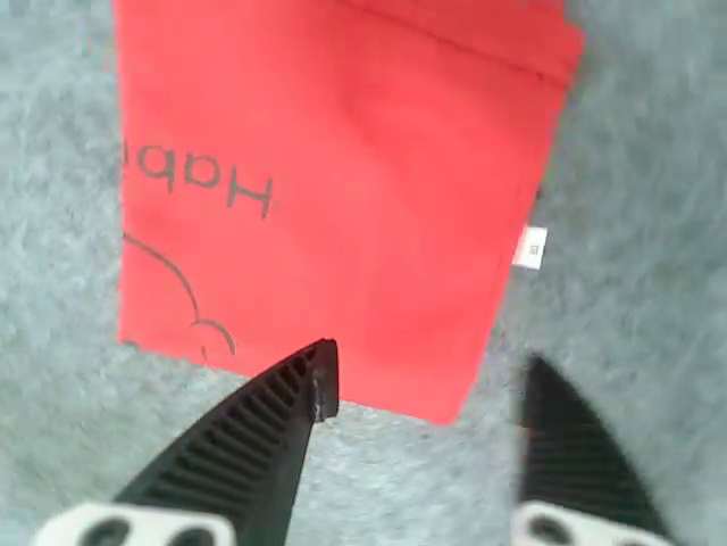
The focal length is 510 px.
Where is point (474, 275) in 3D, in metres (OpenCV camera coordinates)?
(0.040, 0.001, 0.206)

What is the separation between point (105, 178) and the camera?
207mm

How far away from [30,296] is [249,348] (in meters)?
0.101

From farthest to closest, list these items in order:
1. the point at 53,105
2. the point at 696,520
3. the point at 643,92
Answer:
the point at 696,520 → the point at 53,105 → the point at 643,92

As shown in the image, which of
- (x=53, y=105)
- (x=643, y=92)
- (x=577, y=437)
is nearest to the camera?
(x=577, y=437)

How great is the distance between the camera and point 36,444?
0.852 feet

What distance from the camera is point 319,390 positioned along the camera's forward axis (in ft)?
0.393

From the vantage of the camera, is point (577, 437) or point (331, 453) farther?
point (331, 453)

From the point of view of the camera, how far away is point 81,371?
24.1 centimetres

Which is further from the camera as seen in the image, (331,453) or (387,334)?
(331,453)

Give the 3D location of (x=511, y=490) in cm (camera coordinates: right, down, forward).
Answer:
(6.5, 10.3, 24.3)

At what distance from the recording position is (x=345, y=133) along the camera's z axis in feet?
0.591

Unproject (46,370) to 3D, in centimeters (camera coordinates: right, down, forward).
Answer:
(-15.6, 4.6, 24.3)

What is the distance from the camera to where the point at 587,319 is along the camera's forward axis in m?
0.209

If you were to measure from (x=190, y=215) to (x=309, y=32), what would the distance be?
3.29 inches

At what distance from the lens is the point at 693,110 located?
7.05 inches

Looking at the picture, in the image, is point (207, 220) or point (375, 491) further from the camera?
point (375, 491)

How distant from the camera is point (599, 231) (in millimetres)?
196

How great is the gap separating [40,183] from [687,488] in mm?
312

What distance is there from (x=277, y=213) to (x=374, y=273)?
0.144 ft

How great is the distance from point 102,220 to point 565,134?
0.186m

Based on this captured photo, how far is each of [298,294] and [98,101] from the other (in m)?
0.106

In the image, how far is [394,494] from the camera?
0.251 m
